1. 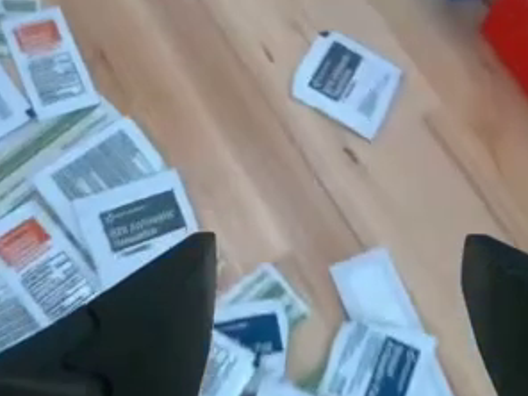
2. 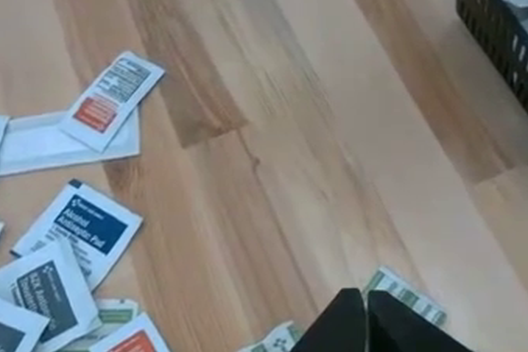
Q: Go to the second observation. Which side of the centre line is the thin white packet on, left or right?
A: Left.
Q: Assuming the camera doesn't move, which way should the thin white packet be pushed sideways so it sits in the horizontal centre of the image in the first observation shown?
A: Left.
